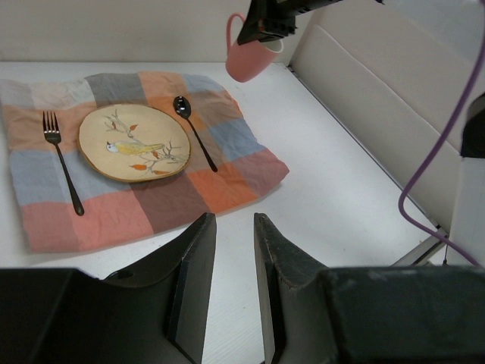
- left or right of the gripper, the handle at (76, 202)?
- That's left.
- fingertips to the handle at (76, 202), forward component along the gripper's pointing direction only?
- Approximately 17.9cm.
